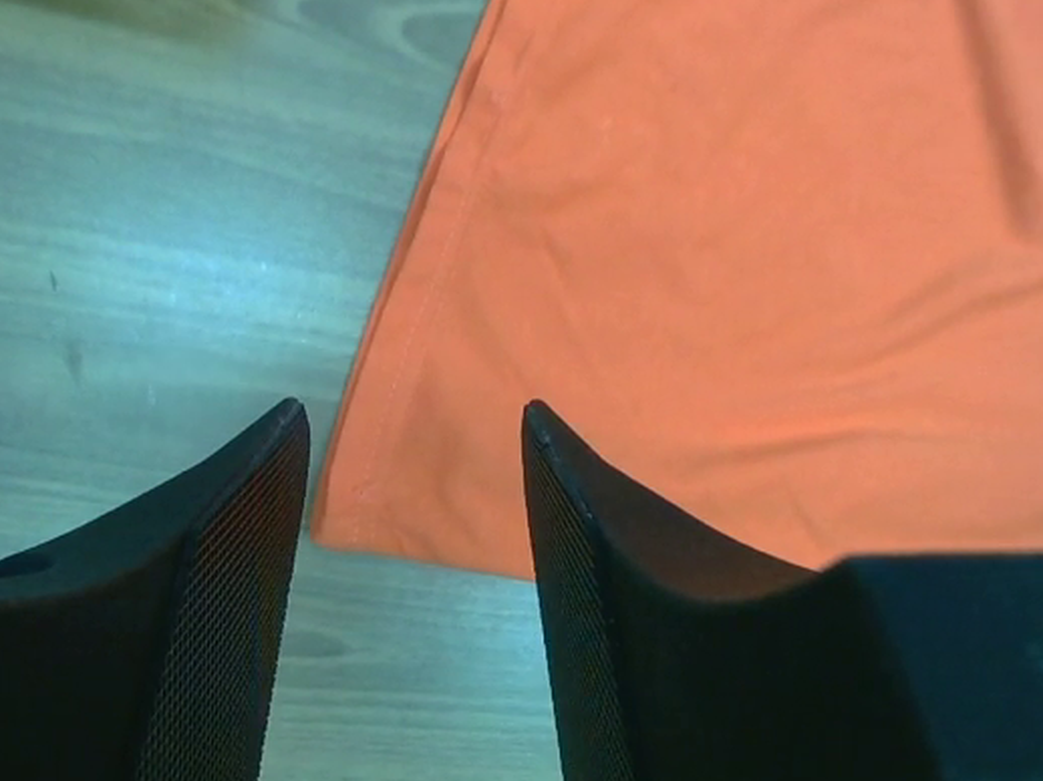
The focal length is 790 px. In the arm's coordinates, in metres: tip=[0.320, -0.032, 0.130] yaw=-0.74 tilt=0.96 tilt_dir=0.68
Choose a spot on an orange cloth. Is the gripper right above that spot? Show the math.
Orange cloth: at (750, 204)
Spot straight below the gripper: (352, 400)
Offset right in the picture ≈ 0.151 m
Offset up in the picture ≈ 0.072 m
Picture right, in the arm's axes = (cos(yaw), sin(yaw)) = (cos(-0.74), sin(-0.74)) = (0.738, -0.674)
Picture up, in the arm's axes = (-sin(yaw), cos(yaw)) = (0.674, 0.738)
Move = offset right * picture right + offset up * picture up = 0.151 * (0.738, -0.674) + 0.072 * (0.674, 0.738) = (0.160, -0.049) m
Target = tip + move = (0.320, -0.032) + (0.160, -0.049) = (0.480, -0.081) m
Length of the move = sqrt(0.160^2 + (-0.049)^2) = 0.167 m
Lined up (within 0.02 m)? 0.167 >= 0.02, so no
